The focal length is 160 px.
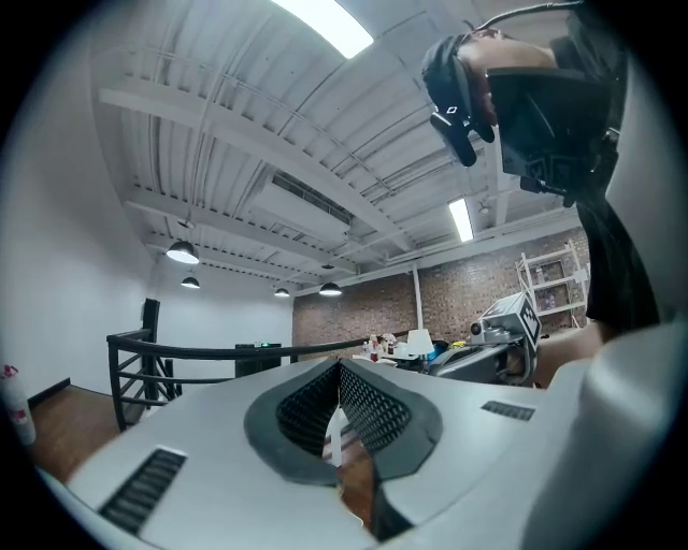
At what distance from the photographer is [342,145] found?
155.2 centimetres

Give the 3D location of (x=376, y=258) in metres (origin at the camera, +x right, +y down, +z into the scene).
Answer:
(0.894, -0.394, 4.252)

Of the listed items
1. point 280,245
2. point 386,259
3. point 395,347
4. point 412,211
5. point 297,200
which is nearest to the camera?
point 395,347

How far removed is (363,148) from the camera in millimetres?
1611

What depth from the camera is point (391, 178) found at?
205.7 centimetres

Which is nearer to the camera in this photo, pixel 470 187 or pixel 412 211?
pixel 470 187

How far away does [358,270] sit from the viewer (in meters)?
5.41

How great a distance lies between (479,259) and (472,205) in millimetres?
1392

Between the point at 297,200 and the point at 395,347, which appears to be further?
the point at 297,200

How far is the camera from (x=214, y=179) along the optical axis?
1782mm

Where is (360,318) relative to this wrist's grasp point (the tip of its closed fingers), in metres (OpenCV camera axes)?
(0.544, 1.382, 4.890)

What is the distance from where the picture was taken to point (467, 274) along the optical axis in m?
3.21

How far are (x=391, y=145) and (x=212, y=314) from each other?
637.9 centimetres

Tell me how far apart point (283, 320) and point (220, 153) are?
20.609 ft

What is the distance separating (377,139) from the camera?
1485 millimetres

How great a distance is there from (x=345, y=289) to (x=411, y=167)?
4447 mm

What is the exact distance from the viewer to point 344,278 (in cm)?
564.5

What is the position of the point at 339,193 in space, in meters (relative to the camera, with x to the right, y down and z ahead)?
(-0.051, -1.025, 1.975)

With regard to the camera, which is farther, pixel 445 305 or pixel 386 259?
pixel 386 259

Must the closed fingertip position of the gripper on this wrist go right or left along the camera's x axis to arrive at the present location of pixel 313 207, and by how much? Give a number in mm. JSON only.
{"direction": "left", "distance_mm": 425}

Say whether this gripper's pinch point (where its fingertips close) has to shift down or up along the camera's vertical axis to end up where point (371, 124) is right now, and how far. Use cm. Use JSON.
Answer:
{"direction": "up", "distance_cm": 159.9}

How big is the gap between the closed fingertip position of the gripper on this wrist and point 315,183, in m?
2.03

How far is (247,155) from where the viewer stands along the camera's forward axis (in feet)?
5.09

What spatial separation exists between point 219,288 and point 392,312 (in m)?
5.70

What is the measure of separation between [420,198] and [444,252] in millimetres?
1916

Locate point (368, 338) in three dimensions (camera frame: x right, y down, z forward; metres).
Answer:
(0.371, 0.978, 2.297)

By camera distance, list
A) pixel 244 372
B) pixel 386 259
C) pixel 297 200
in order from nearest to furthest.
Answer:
pixel 297 200, pixel 386 259, pixel 244 372
